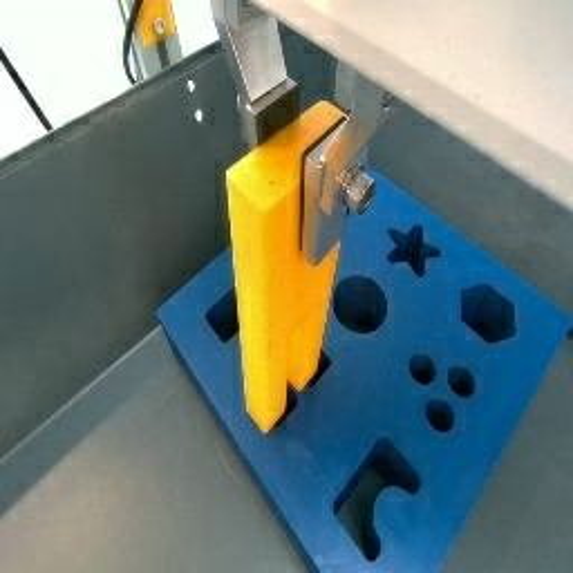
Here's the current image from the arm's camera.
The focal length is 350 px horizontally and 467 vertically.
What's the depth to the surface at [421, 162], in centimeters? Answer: 38.1 centimeters
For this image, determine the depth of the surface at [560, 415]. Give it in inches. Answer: 10.9 inches
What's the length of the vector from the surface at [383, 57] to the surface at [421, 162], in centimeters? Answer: 34.1 centimeters
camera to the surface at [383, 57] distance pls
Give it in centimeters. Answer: 7.3 centimeters
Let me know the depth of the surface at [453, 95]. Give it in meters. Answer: 0.066 meters
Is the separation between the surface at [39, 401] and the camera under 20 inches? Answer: Yes
